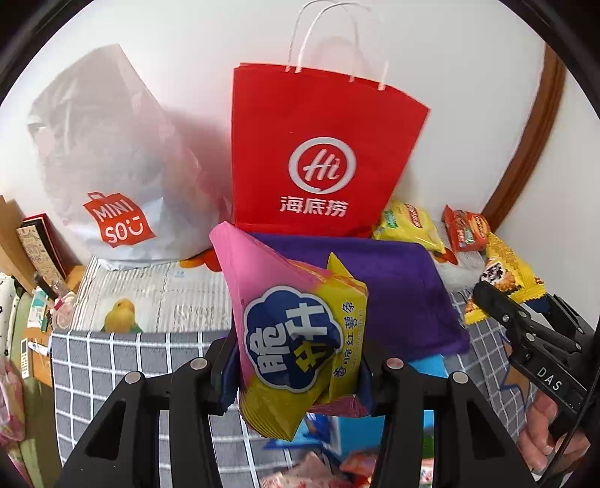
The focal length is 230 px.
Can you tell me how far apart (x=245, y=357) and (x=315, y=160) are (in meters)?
0.25

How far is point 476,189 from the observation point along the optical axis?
458 mm

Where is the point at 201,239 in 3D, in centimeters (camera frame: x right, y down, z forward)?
(-13.9, -3.1, 32.5)

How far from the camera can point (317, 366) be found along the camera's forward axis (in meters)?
0.07

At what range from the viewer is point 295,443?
7.82 inches

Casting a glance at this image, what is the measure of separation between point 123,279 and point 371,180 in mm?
402

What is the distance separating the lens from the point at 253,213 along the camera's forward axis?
323 mm

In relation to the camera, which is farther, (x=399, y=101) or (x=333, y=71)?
(x=333, y=71)

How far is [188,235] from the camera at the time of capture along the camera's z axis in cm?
29.7

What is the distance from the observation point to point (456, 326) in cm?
28.2

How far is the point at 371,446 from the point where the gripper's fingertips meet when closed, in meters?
0.17

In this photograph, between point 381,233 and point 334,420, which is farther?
point 381,233

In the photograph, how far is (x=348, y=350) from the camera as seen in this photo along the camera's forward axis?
0.251 ft

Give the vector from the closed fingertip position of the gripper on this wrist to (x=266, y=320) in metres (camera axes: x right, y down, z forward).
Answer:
(-0.009, -0.015, -0.056)

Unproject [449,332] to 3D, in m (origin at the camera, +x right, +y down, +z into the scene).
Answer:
(0.238, 0.110, 0.287)

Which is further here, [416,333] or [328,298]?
[416,333]

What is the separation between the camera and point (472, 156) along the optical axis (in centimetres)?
38.3

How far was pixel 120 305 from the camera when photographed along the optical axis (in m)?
0.27

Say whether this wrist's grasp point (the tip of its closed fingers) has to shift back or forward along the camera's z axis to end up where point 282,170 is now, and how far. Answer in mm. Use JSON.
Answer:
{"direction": "forward", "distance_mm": 141}

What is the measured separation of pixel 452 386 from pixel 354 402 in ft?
0.15

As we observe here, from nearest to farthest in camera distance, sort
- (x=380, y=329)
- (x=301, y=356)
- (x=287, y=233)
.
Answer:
1. (x=301, y=356)
2. (x=380, y=329)
3. (x=287, y=233)

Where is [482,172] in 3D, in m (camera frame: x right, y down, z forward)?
(0.485, -0.228, 0.417)

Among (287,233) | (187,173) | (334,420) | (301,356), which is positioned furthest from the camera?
(287,233)

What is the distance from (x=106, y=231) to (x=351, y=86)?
35.1cm

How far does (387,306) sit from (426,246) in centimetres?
17.6

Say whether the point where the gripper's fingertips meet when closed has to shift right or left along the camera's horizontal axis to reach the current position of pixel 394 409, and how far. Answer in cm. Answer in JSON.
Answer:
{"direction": "right", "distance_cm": 2.9}

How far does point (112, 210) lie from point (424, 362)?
0.42 meters
